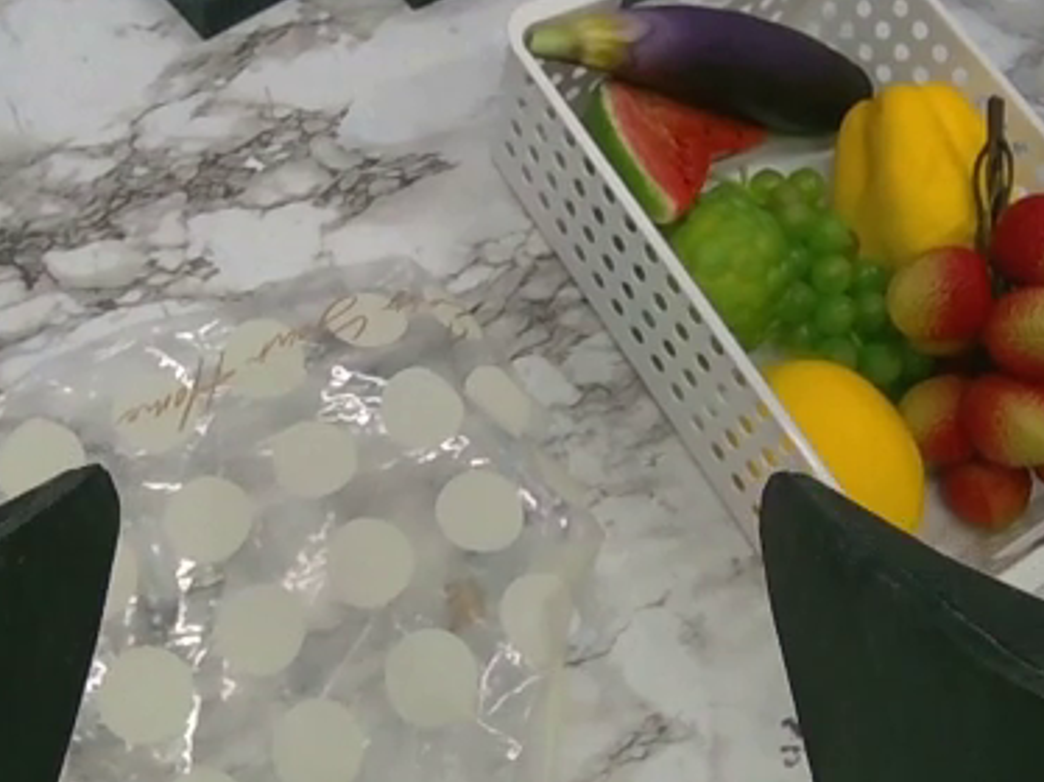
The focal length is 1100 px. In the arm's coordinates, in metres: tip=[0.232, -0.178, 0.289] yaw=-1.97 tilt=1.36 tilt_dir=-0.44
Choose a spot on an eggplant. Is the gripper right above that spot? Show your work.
Eggplant: pixel (741, 65)
Where the gripper would land: (311, 736)
Error right in the picture ≈ 0.166 m
Error up in the picture ≈ 0.287 m
Picture right, in the arm's axes = (cos(yaw), sin(yaw)) = (cos(-1.97), sin(-1.97)) = (-0.389, -0.921)
Picture up, in the arm's axes = (-sin(yaw), cos(yaw)) = (0.921, -0.389)
Move = error right × picture right + error up × picture up = 0.166 × (-0.389, -0.921) + 0.287 × (0.921, -0.389) = (0.200, -0.265) m
Goal = tip + move = (0.232, -0.178) + (0.200, -0.265) = (0.432, -0.443) m
Length of the move = √(0.200² + (-0.265)²) = 0.332 m
Lined up (within 0.02 m)? 0.332 ≥ 0.02, so no
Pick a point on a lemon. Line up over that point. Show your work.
Lemon: pixel (858, 434)
Where the gripper would land: (311, 736)
Error right in the picture ≈ 0.197 m
Error up in the picture ≈ 0.115 m
Picture right, in the arm's axes = (cos(yaw), sin(yaw)) = (cos(-1.97), sin(-1.97)) = (-0.389, -0.921)
Picture up, in the arm's axes = (-sin(yaw), cos(yaw)) = (0.921, -0.389)
Move = error right × picture right + error up × picture up = 0.197 × (-0.389, -0.921) + 0.115 × (0.921, -0.389) = (0.029, -0.226) m
Goal = tip + move = (0.232, -0.178) + (0.029, -0.226) = (0.261, -0.404) m
Length of the move = √(0.029² + (-0.226)²) = 0.228 m
Lined up before the move (within 0.02 m)? 0.228 ≥ 0.02, so no
